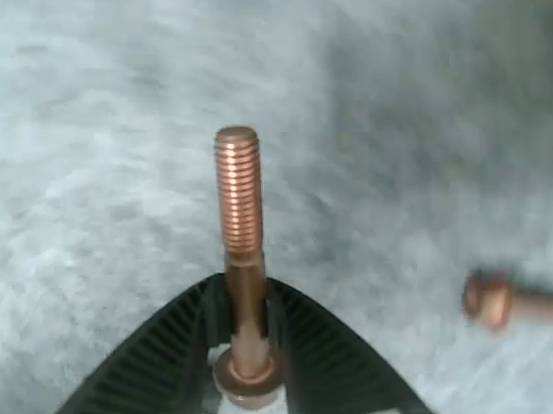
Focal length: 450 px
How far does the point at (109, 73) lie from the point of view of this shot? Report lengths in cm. 13.7
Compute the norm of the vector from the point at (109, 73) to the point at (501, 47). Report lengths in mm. 114
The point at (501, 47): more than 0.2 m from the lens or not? no
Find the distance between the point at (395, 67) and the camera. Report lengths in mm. 133
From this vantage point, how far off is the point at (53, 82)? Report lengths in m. 0.138
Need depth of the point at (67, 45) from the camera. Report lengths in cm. 13.3
